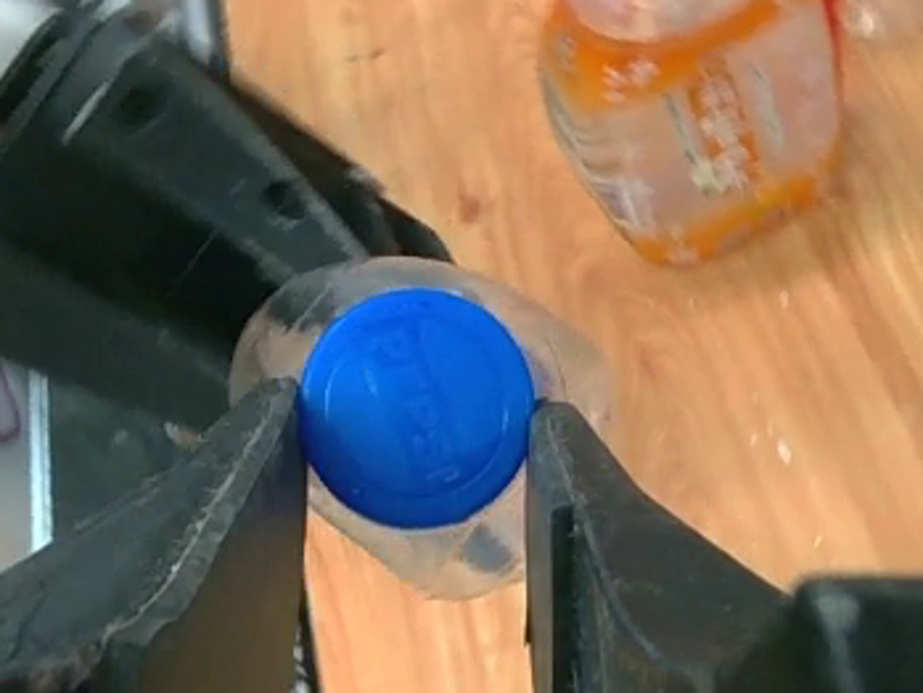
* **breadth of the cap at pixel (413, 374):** 2.7 cm
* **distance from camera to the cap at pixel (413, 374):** 13.4 cm
